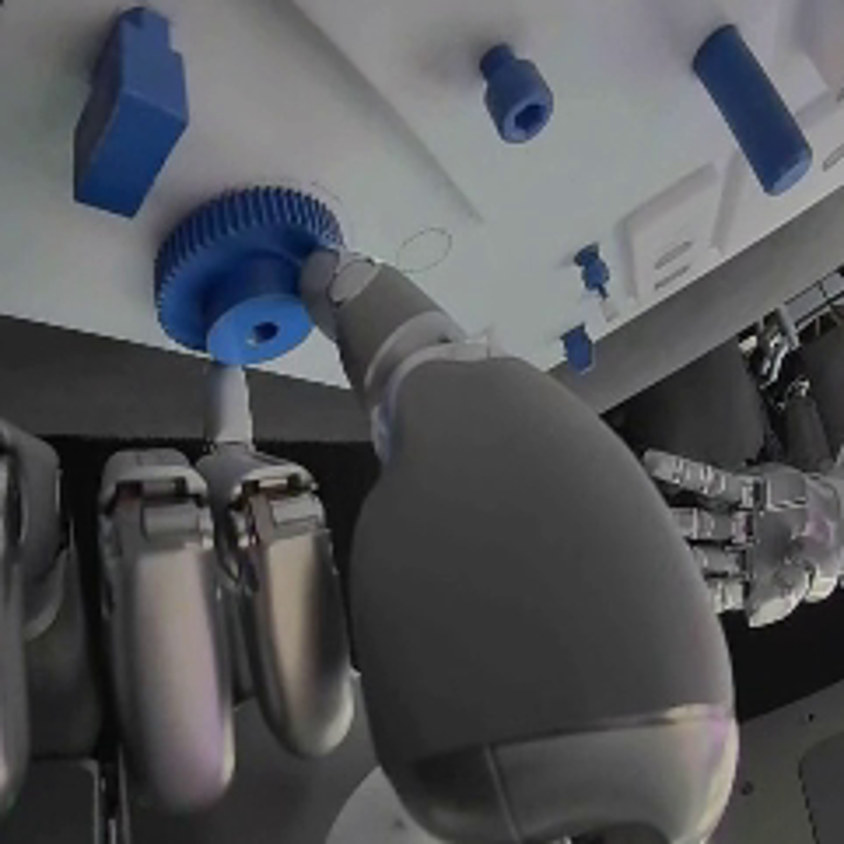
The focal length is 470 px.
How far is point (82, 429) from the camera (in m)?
0.201
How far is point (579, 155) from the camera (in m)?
0.124
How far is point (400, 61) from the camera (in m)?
0.082
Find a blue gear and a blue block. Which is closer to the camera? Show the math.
Blue gear: pixel (250, 264), depth: about 12.4 cm
Blue block: pixel (131, 110), depth: about 6.2 cm
Depths: 6.2 < 12.4
Answer: blue block
